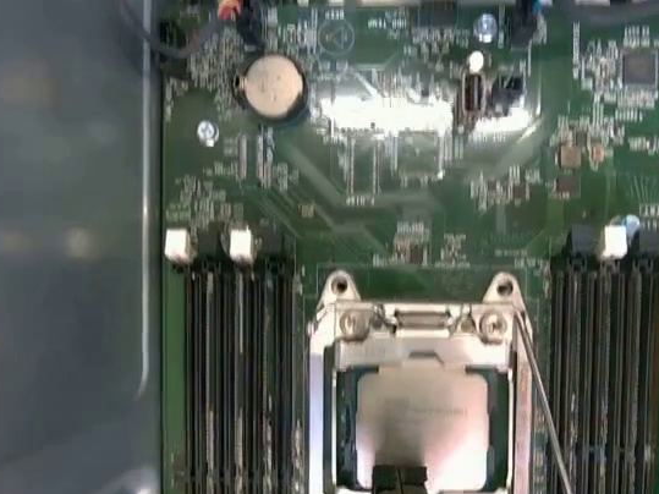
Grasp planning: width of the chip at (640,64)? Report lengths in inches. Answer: 0.5 inches
